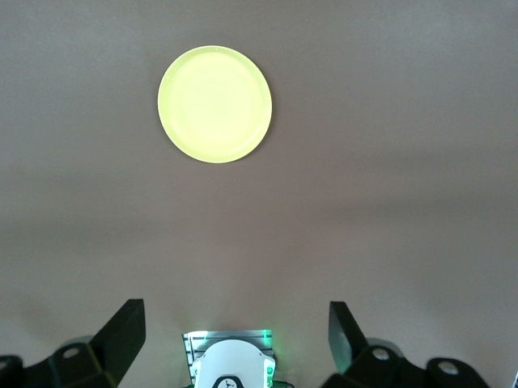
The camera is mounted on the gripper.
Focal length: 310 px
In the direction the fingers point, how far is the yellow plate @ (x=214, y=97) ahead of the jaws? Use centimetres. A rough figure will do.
around 38 centimetres
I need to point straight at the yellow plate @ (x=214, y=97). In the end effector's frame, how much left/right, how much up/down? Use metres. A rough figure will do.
left 0.06 metres; up 0.18 metres
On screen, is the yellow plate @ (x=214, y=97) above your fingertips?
yes
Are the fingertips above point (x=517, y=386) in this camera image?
yes
